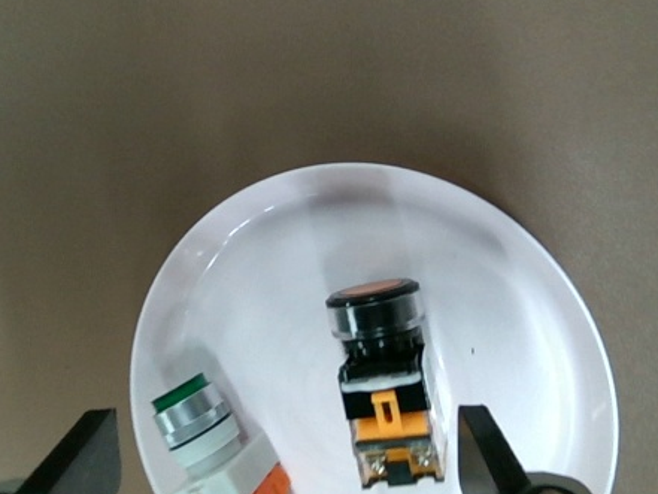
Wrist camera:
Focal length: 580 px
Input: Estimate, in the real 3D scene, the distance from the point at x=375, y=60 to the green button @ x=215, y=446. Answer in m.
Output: 0.162 m
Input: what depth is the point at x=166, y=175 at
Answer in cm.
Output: 25.0 cm
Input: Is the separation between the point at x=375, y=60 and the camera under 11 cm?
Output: No
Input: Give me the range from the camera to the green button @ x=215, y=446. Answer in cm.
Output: 22.6 cm
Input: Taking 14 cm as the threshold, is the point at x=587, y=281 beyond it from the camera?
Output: Yes
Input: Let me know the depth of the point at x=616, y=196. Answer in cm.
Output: 20.7 cm
